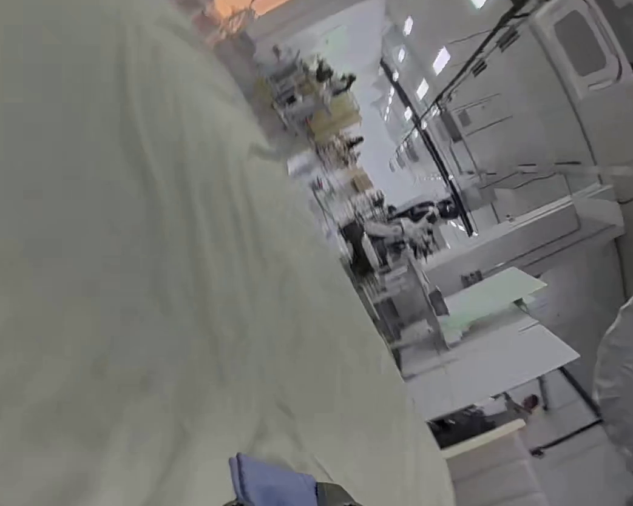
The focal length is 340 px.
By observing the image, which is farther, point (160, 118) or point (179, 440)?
point (160, 118)

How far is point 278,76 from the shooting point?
19.541 feet

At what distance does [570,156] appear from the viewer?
576.9cm

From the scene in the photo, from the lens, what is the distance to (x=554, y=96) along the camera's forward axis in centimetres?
543.8

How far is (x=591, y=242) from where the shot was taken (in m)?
5.302

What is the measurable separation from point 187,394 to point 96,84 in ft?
1.262

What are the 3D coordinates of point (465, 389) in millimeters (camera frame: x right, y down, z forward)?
(1409, 1197, 2834)

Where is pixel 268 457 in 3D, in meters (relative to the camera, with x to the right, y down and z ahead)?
(-0.048, 0.207, 0.307)

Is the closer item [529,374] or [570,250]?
[529,374]

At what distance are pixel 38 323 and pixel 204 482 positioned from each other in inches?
6.88

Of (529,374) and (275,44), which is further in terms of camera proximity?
(275,44)

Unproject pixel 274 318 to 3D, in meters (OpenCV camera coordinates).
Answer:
(-0.061, 0.094, 0.493)

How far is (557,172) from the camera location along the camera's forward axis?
6.152 metres

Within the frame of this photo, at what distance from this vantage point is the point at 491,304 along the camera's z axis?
12.880 feet

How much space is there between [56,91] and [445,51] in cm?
789.7

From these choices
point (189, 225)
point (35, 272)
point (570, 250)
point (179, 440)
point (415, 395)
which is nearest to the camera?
point (35, 272)

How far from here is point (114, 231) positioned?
0.278 metres

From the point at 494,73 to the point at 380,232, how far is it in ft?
17.880

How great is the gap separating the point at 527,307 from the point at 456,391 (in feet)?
6.305

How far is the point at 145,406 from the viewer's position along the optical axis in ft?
0.703

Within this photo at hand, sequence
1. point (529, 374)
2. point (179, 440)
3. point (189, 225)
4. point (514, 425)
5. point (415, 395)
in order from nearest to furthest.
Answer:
point (179, 440) < point (189, 225) < point (514, 425) < point (529, 374) < point (415, 395)

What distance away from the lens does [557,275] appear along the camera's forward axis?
5.581m

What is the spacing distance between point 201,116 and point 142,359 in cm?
53.6
